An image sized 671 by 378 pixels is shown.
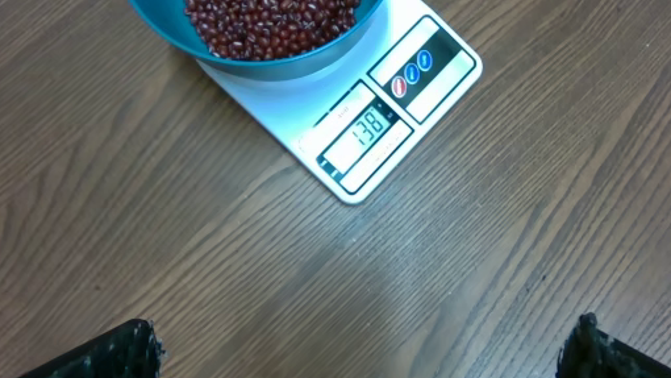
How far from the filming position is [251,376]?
12.08 inches

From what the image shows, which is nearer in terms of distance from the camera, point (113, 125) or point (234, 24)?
point (234, 24)

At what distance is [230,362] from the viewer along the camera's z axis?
0.31 m

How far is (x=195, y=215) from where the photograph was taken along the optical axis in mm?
328

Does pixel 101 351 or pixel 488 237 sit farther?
pixel 488 237

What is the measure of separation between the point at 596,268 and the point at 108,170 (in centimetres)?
37.7

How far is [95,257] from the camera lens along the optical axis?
1.072ft

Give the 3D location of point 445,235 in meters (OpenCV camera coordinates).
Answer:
(0.083, 0.034, 0.316)

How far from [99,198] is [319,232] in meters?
0.17

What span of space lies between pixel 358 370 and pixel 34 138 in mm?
303

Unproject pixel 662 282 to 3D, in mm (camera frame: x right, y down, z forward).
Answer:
(247, 70, 302)

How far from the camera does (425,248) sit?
315mm

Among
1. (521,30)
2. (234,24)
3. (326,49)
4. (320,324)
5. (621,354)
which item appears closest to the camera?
(621,354)

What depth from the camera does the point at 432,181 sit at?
32.3cm

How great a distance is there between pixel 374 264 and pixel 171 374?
6.47 inches

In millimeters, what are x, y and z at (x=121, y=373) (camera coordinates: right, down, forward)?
(-41, 36, 85)

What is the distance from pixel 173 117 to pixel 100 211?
8.8 centimetres

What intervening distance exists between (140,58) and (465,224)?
287mm

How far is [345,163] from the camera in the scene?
31.1 cm

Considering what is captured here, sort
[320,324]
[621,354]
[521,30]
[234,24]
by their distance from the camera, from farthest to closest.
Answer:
[521,30]
[320,324]
[234,24]
[621,354]

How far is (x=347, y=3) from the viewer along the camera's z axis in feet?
0.97

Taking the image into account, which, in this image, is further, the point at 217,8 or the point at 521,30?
the point at 521,30

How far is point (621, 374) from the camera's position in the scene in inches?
2.79
